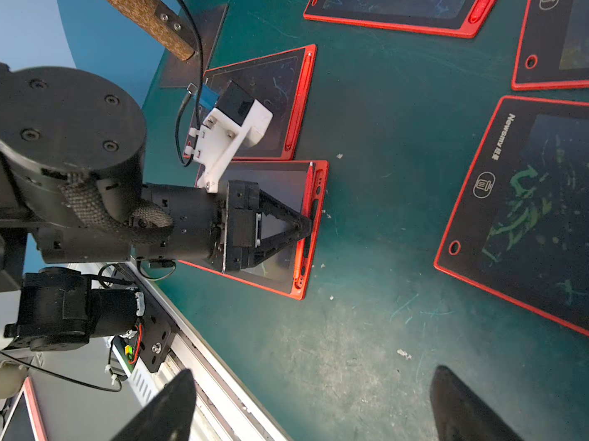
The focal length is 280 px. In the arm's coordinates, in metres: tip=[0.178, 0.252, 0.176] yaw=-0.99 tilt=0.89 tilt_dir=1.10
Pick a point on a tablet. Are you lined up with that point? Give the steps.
Tablet: at (573, 233)
Where the gripper would land if lowered straight down: (412, 345)
Error right in the image ≈ 0.113 m
Error up in the image ≈ 0.074 m
Image right, in the arm's axes = (cos(yaw), sin(yaw)) = (cos(-0.99), sin(-0.99)) = (0.549, -0.836)
Image up, in the arm's axes = (-sin(yaw), cos(yaw)) = (0.836, 0.549)
Move = error right · image right + error up · image up = 0.113 · (0.549, -0.836) + 0.074 · (0.836, 0.549) = (0.124, -0.054) m
Goal = tip + move = (0.178, 0.252) + (0.124, -0.054) = (0.302, 0.198) m
Distance to move = √(0.124² + (-0.054)²) = 0.135 m
Lined up (within 0.02 m)? 0.135 ≥ 0.02, so no
